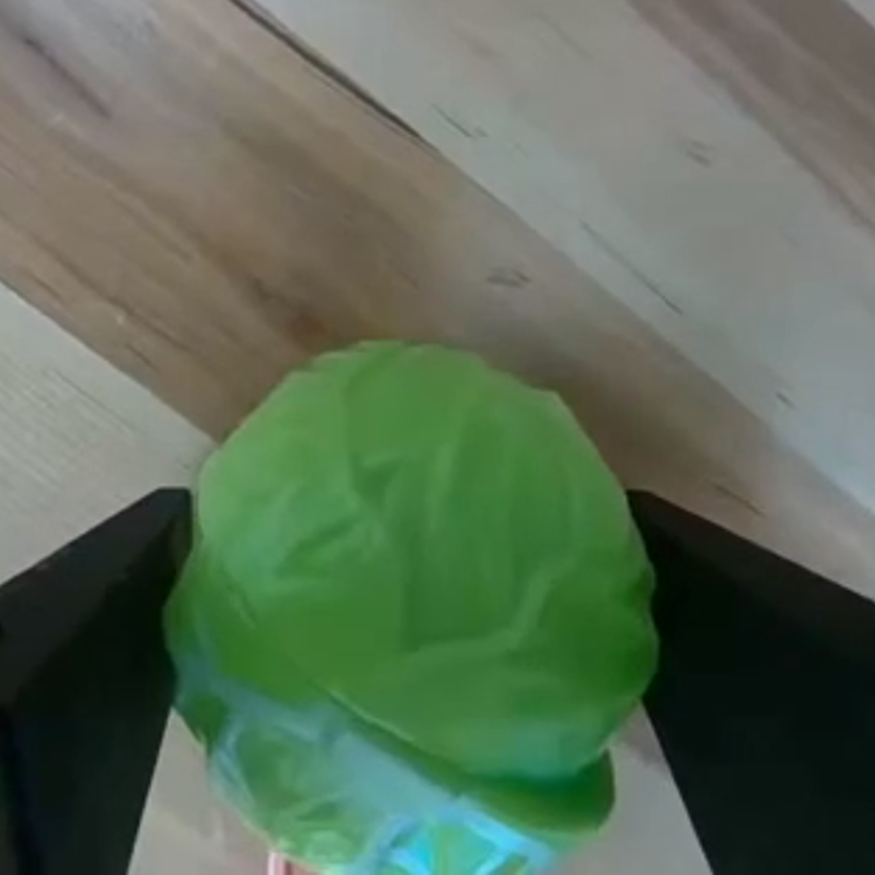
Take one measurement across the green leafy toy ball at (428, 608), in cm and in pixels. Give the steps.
True size ≈ 4.6 cm
Edges: (166, 608), (652, 608)
Size in pixels = 652 - 166 = 486 px
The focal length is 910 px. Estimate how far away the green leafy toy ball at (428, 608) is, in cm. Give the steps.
Depth = focal length × true size / size in pixels = 910 × 4.6 / 486 = 8.6 cm
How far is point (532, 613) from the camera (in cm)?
8.1
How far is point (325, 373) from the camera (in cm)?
9.3
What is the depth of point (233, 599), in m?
0.081
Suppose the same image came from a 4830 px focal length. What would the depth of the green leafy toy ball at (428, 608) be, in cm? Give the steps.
Depth = focal length × true size / size in pixels = 4830 × 4.6 / 486 = 45.7 cm
